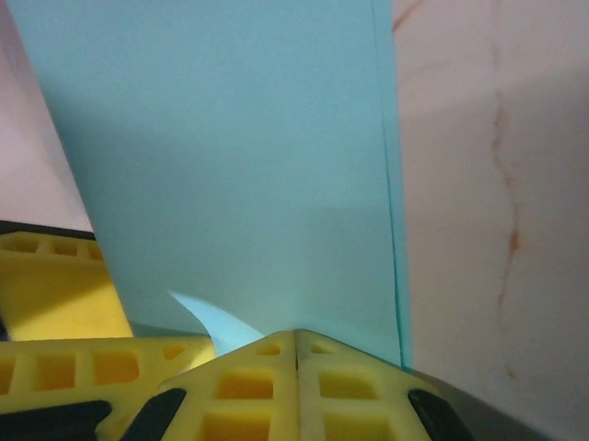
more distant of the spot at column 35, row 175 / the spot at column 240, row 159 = spot at column 35, row 175
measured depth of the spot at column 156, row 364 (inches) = 3.3
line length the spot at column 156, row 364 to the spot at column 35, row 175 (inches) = 7.3
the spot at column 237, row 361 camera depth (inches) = 2.9
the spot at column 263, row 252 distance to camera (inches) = 3.2
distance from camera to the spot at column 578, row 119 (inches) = 1.6
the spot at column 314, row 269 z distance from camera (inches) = 3.0
